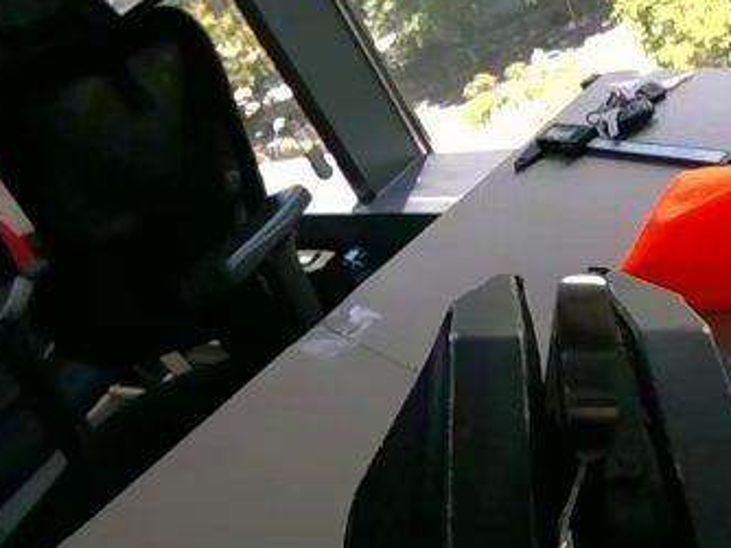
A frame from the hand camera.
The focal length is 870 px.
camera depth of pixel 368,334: 72.1 centimeters
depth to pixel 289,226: 111.1 centimeters
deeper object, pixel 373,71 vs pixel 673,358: pixel 373,71
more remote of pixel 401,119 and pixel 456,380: pixel 401,119
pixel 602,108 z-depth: 77.5 centimeters
